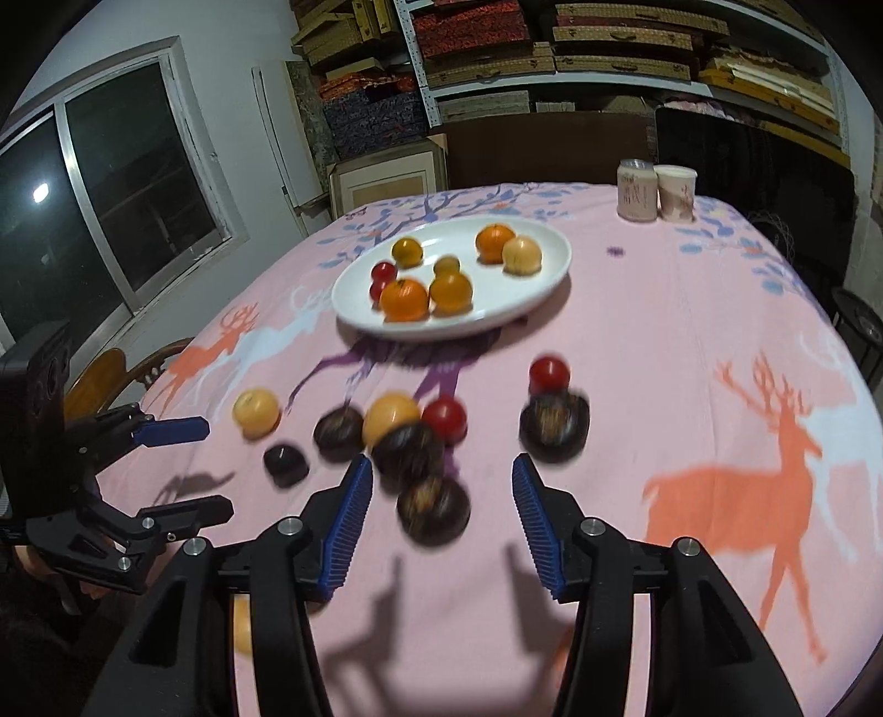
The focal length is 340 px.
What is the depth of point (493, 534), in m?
0.17
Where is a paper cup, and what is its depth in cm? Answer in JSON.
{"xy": [676, 180], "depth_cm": 34.9}
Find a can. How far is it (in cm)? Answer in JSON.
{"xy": [636, 175], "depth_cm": 37.0}
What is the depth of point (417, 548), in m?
0.17
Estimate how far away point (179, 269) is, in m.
1.06
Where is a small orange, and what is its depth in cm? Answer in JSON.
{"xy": [403, 299], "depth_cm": 29.2}
